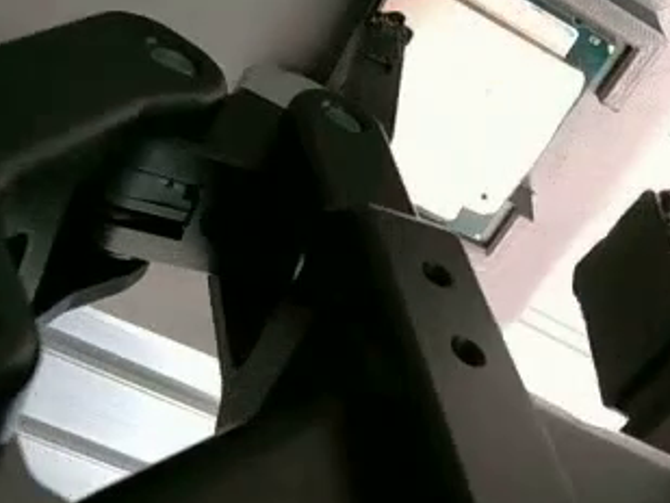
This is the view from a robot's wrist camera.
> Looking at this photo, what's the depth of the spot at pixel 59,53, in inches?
4.2
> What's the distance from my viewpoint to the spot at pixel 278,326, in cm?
11.1
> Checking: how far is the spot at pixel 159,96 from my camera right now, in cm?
10.8
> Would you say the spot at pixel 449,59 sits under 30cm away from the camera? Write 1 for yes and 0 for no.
1
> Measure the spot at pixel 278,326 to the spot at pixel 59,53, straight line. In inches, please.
1.6
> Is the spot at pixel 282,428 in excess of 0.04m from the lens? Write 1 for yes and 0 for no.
1
